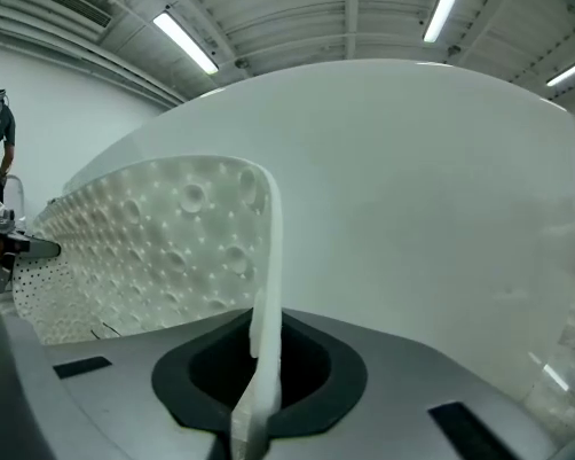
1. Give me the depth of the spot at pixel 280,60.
6.7 ft
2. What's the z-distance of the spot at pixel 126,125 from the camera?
5.4 ft
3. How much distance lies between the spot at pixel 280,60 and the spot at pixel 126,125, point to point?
8.4 ft
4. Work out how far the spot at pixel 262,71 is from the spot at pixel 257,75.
0.4 ft
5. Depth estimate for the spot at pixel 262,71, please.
7.4 ft
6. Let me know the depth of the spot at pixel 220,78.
7.3 ft
